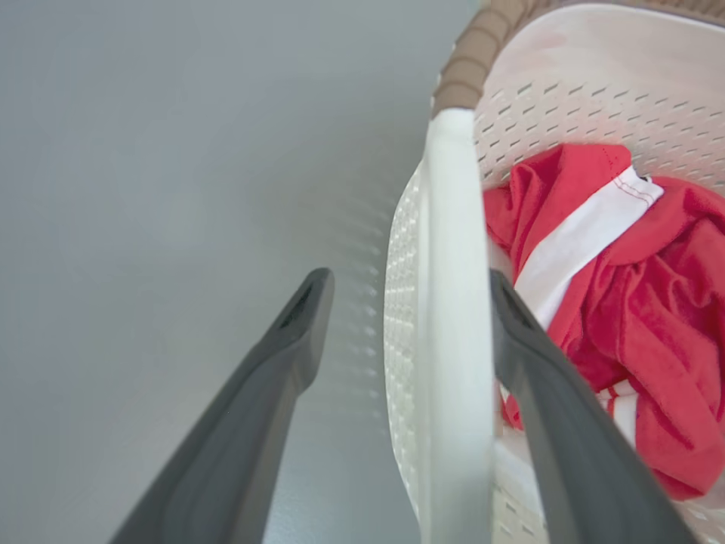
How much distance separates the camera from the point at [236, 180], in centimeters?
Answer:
23.1 cm
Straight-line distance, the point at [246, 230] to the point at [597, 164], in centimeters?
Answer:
19.3 cm
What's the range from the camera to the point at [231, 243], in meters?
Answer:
0.228 m
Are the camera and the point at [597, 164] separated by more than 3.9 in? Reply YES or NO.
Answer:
YES
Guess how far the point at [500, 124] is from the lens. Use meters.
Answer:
0.152 m
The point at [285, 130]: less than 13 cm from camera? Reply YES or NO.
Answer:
NO
